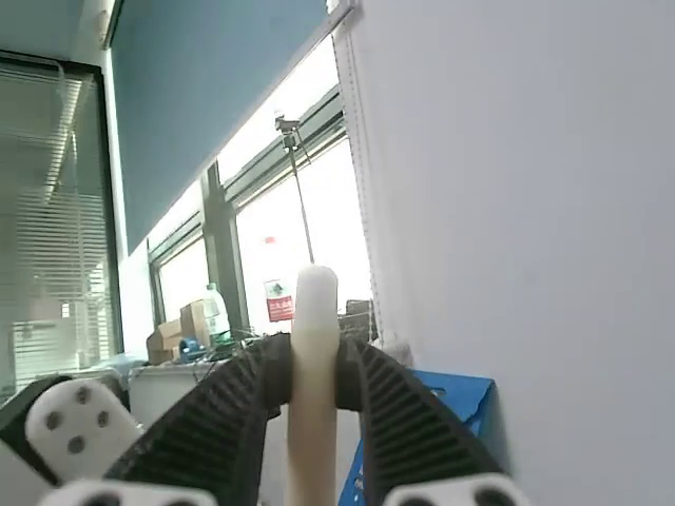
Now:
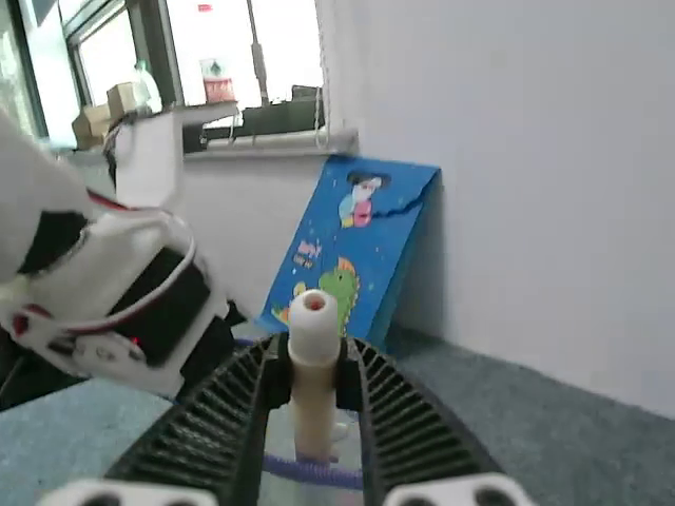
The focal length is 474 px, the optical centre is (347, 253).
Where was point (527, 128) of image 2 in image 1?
[572, 342]
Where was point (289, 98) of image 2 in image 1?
[343, 313]
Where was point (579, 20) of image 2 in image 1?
[598, 250]
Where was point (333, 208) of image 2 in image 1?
hidden
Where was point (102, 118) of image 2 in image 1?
[174, 333]
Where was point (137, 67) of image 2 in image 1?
[209, 288]
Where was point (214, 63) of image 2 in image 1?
[277, 284]
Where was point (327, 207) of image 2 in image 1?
hidden
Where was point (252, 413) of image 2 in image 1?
on the gripper
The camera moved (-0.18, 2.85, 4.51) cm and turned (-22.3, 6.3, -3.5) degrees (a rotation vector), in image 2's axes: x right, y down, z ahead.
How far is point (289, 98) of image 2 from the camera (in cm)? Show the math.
Match in image 1: (343, 313)
Lens distortion: small
Without the rotation = (343, 313) rotated by (22.3, -6.3, 3.5) degrees = (291, 123)
Shift in y = 123 − 98 = 25 px
Pixels from centre = 123 − 253 = -130 px
Depth = (focal length × move down − pixels from centre × move ahead) ÷ shift = (474 × 2.85 − (-130) × 4.51) ÷ 25 = (1350.9 − (-586.3)) ÷ 25 = 1937.2 ÷ 25 = 77.5 cm
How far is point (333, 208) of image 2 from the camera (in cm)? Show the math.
Match in image 1: hidden, so can't triangulate
Depth ≈ 63.7 cm
